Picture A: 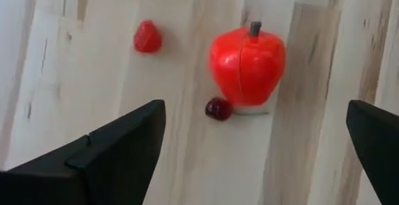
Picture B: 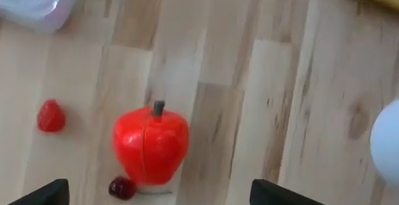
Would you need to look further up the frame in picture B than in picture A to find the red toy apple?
No.

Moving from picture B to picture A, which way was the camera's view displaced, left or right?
Left.

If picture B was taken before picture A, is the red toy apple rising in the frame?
Yes.

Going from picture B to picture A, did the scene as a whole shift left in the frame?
No.

